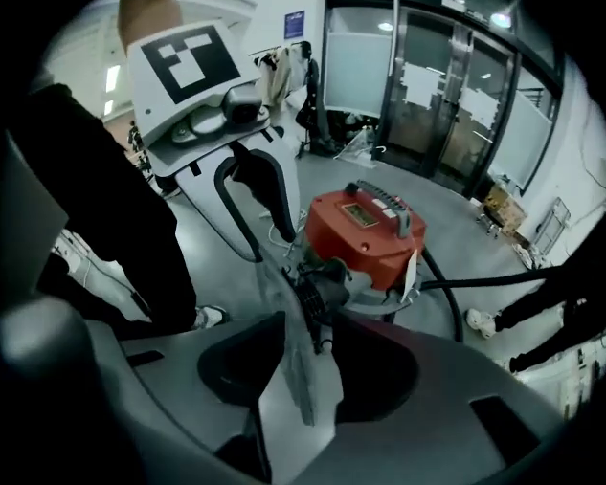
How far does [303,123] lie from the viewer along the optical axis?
4.993 feet

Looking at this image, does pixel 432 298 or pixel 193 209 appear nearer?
pixel 432 298

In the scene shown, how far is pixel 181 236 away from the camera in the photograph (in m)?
0.89

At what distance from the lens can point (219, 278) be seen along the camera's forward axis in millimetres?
670

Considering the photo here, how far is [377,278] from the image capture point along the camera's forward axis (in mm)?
205

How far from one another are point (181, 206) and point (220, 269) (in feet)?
3.37

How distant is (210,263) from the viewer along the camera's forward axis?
731mm

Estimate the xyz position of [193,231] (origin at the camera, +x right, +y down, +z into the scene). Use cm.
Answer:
(-80.2, -8.4, 91.8)

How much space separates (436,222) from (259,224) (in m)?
1.43

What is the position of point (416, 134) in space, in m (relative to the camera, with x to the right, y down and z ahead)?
(1.588, -1.514, 1.411)

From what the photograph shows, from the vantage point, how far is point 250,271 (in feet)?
2.28

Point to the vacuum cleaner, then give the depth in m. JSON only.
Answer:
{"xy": [365, 231], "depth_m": 0.208}

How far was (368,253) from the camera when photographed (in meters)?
0.18

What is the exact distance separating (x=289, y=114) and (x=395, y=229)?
2103 mm

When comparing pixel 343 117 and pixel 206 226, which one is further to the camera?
pixel 343 117

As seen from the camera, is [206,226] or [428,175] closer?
[206,226]

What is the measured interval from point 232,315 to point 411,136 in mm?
2736

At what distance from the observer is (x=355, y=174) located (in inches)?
58.48
